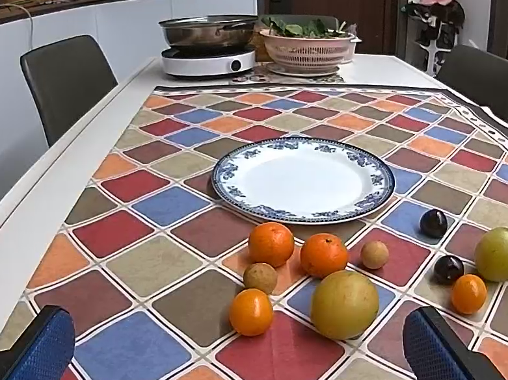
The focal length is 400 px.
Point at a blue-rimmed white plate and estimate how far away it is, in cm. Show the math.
Position in the image: (292, 178)
Opposite edges: (211, 180), (394, 180)
Apparent size = 394 − 211 = 183 px
Real size ≈ 21.8 cm
Depth = focal length × real size ÷ apparent size = 400 × 21.8 ÷ 183 = 47.7 cm
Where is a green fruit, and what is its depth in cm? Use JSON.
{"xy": [497, 254], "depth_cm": 29.0}
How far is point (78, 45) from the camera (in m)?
1.04
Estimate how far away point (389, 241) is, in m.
0.37
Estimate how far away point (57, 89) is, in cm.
92.7
